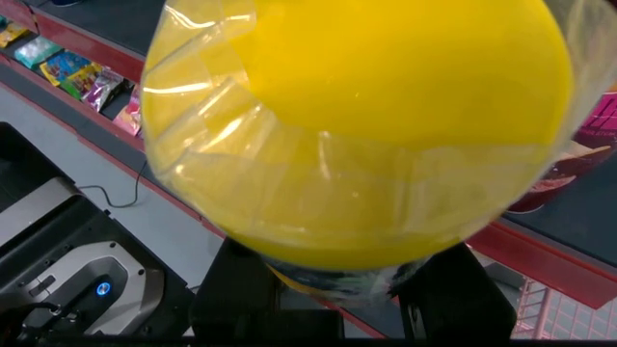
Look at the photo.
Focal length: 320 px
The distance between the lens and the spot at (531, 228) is 26.4 centimetres.
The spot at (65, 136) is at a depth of 154.0 centimetres.
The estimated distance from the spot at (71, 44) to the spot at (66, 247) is 33.8 centimetres.
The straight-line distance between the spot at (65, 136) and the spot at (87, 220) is 142.2 centimetres.
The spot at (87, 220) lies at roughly 44.3 centimetres from the camera.
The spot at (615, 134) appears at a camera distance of 16.7 centimetres.
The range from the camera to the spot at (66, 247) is 42.2 centimetres.
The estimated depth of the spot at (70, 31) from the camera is 51.0 centimetres.
